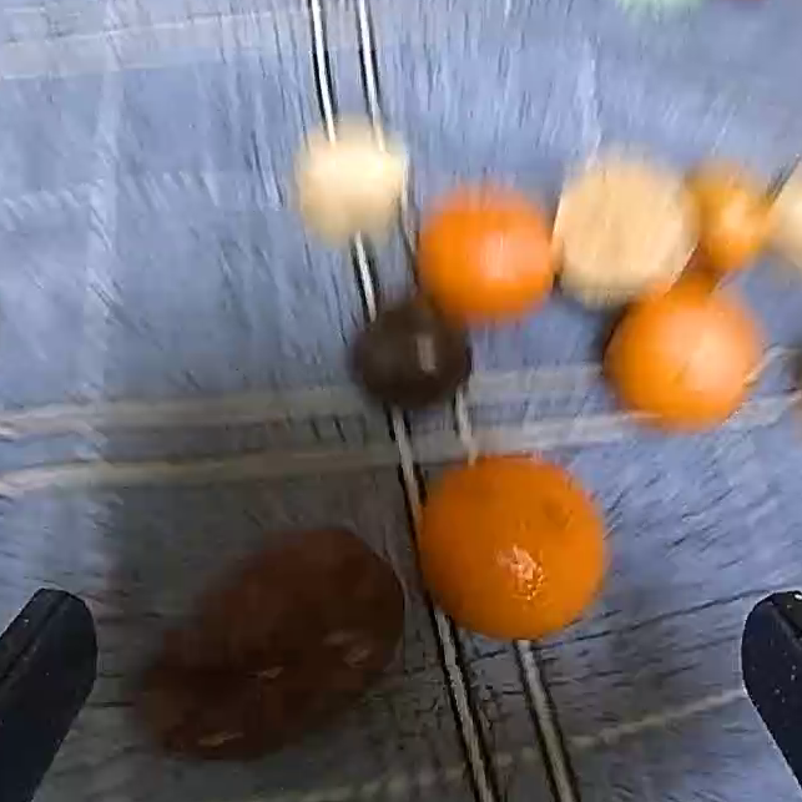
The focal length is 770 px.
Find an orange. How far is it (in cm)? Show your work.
Location: (510, 546)
Endpoints: (419, 548), (605, 548)
Size in pixels = 605 - 419 = 186 px
True size ~ 3.6 cm
Depth = focal length * true size / size in pixels = 770 * 3.6 / 186 = 14.9 cm
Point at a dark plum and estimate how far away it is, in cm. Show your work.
Location: (409, 351)
Endpoints: (368, 322), (453, 393)
Size in pixels = sqrt((453 - 368)**2 + (393 - 322)**2) = 111 px
True size ~ 2.4 cm
Depth = focal length * true size / size in pixels = 770 * 2.4 / 111 = 16.6 cm
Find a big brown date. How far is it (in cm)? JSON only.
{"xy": [281, 641], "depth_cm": 13.3}
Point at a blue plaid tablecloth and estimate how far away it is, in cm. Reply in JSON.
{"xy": [172, 81], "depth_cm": 22.7}
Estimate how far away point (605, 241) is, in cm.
17.5
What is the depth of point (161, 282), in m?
0.185
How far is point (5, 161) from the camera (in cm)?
19.7
